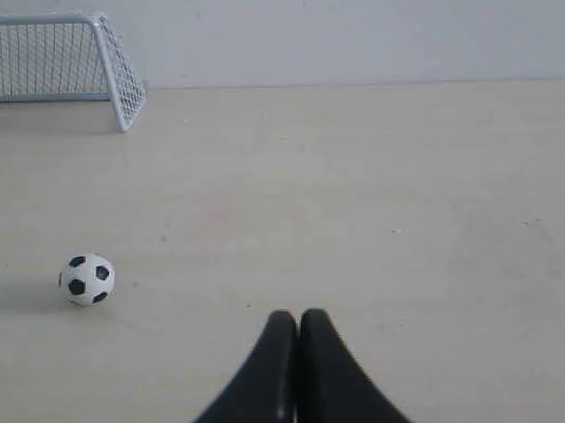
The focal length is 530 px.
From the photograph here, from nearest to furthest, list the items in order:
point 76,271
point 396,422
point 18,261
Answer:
point 396,422 < point 76,271 < point 18,261

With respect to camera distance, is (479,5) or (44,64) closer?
(479,5)

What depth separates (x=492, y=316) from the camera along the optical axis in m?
0.345

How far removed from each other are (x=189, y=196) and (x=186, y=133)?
0.418 ft

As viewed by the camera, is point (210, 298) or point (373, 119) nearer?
point (210, 298)

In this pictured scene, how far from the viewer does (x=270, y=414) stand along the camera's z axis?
0.076 meters

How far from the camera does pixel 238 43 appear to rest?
642 mm

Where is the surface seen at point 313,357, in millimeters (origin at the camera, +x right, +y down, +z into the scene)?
(6, 26, 94)

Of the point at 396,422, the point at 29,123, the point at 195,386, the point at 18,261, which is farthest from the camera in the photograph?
the point at 29,123

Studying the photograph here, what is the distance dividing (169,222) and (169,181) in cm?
6.5

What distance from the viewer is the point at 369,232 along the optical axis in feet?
1.388

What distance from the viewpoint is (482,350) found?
12.75 inches

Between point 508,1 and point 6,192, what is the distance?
557mm

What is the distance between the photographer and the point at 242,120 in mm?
603

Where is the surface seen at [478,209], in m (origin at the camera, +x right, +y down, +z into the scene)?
(0.165, -0.002, 0.440)

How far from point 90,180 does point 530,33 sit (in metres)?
0.509

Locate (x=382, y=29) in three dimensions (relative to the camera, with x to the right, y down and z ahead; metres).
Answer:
(0.117, -0.213, 0.616)

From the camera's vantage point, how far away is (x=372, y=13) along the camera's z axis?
1.986 feet

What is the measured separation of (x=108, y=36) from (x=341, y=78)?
27.3 centimetres

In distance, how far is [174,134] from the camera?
584 mm

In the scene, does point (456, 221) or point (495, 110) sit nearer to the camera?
point (456, 221)

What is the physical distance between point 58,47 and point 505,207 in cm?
52.5

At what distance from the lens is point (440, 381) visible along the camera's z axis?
308 mm
